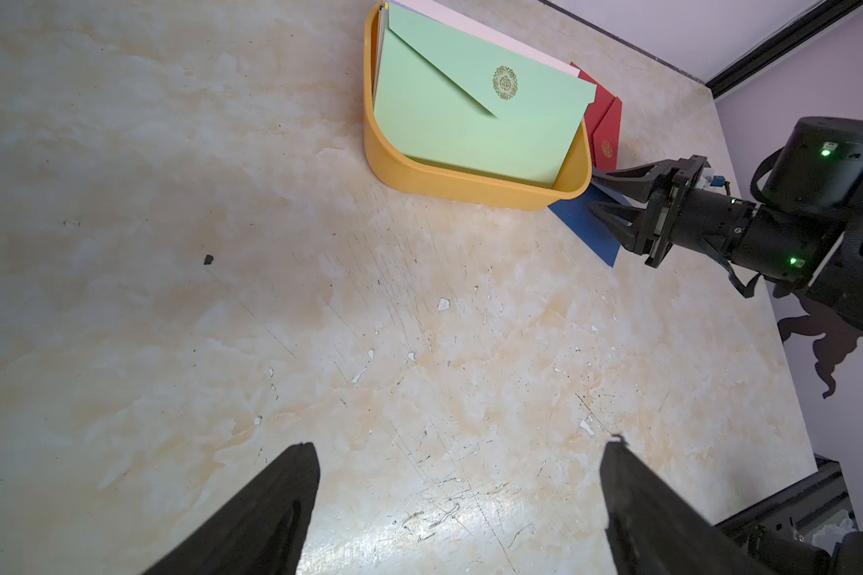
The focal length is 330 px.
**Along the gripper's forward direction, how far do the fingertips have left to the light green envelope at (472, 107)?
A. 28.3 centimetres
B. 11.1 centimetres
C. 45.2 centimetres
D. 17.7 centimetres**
A

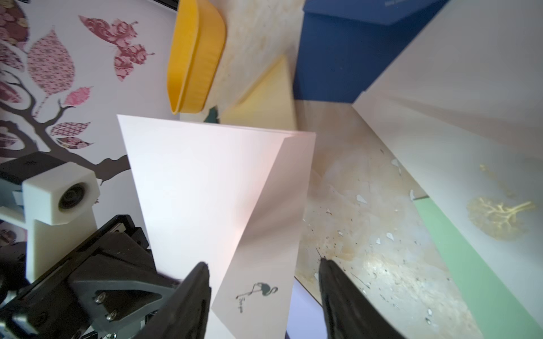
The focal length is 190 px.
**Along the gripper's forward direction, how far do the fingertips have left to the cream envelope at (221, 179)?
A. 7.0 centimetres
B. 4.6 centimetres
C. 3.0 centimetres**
C

